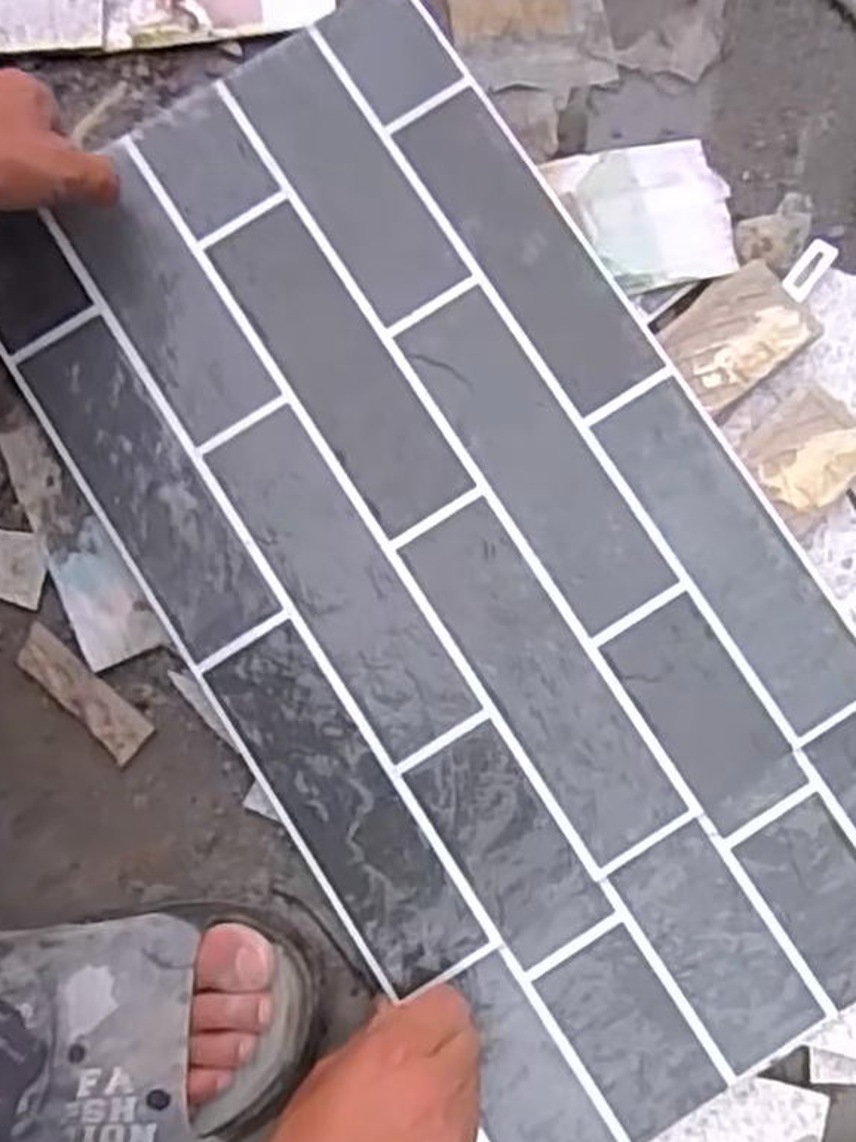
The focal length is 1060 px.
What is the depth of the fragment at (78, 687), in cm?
59.3
